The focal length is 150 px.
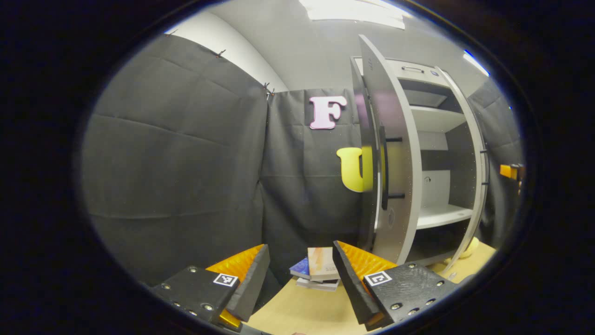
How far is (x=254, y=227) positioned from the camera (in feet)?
3.098

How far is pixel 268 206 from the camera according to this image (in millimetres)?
1037

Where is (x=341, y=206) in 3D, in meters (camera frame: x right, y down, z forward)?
(0.283, 0.272, 0.916)

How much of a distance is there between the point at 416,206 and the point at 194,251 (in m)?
0.907

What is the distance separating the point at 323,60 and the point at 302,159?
249.5 centimetres

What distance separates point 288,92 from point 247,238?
1.391m

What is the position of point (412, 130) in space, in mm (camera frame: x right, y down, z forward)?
(169, -65, 164)

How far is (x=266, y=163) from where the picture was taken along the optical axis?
109.0cm

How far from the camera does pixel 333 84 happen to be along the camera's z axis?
110.43 inches

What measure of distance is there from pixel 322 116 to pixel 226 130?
706 millimetres

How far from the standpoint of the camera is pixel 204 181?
2.197ft

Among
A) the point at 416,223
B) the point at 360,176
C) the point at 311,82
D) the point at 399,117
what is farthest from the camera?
the point at 311,82

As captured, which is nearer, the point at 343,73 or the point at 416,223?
the point at 416,223

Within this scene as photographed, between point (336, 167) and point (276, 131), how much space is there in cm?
55.8

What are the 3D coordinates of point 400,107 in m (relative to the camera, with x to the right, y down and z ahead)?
(0.165, -0.114, 0.177)

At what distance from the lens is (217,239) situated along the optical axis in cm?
67.3

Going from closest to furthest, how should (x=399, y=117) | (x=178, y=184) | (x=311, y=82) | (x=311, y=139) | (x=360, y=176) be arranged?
1. (x=399, y=117)
2. (x=178, y=184)
3. (x=360, y=176)
4. (x=311, y=139)
5. (x=311, y=82)

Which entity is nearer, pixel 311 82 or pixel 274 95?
pixel 274 95

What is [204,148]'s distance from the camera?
68.2 centimetres

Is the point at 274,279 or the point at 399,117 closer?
the point at 399,117

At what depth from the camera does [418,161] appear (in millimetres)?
159

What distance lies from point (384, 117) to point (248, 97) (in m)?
1.073

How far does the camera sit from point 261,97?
1175mm
